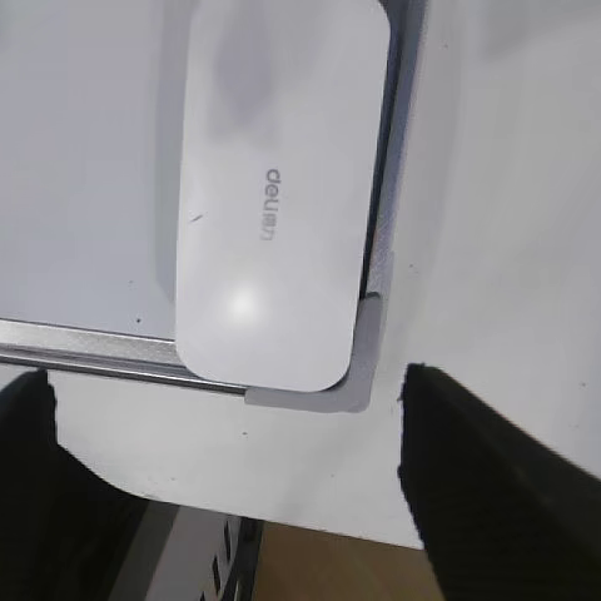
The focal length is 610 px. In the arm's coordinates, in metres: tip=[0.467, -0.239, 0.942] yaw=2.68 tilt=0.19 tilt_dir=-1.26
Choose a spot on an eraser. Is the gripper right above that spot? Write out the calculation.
Eraser: pixel (277, 188)
Spot straight below the gripper: (254, 282)
Gap right in the image ≈ 0.007 m
Gap up in the image ≈ 0.030 m
Image right, in the arm's axes = (cos(yaw), sin(yaw)) = (cos(2.68), sin(2.68)) = (-0.895, 0.445)
Image up, in the arm's axes = (-sin(yaw), cos(yaw)) = (-0.445, -0.895)
Move = gap right × image right + gap up × image up = 0.007 × (-0.895, 0.445) + 0.030 × (-0.445, -0.895) = (-0.020, -0.024) m
Goal = tip + move = (0.467, -0.239) + (-0.020, -0.024) = (0.447, -0.263) m
Distance to move = √((-0.020)² + (-0.024)²) = 0.031 m
Lined up (within 0.02 m)? 0.031 ≥ 0.02, so no
